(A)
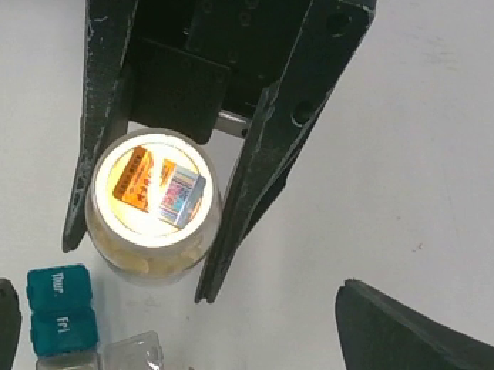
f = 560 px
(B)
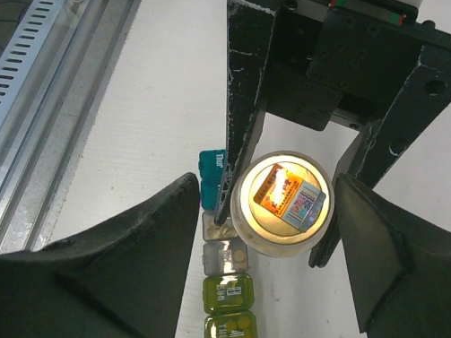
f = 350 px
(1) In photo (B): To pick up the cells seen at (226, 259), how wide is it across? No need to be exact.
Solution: 4 cm.
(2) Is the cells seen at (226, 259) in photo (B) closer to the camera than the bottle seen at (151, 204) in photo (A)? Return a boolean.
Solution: False
